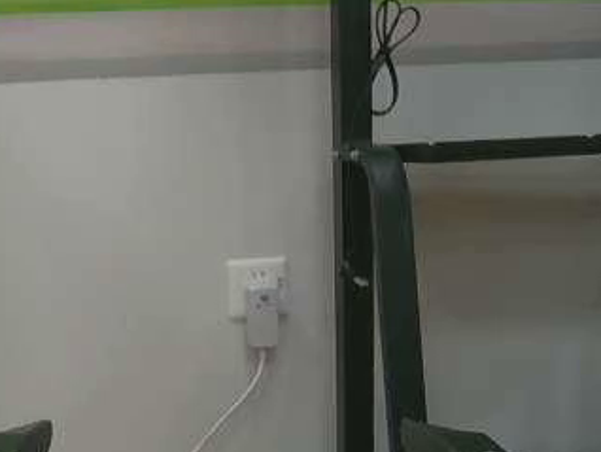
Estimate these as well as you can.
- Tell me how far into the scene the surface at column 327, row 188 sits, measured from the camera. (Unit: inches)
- 42.2 inches or so.
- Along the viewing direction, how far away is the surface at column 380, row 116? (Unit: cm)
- That's 108.7 centimeters.
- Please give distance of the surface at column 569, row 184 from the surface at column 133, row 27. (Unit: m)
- Around 0.681 meters, point to point.
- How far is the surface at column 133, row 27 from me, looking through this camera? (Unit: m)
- Roughly 0.968 meters.
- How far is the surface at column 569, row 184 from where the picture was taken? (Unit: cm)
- It's 118.2 centimeters away.
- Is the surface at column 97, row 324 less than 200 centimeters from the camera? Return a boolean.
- True
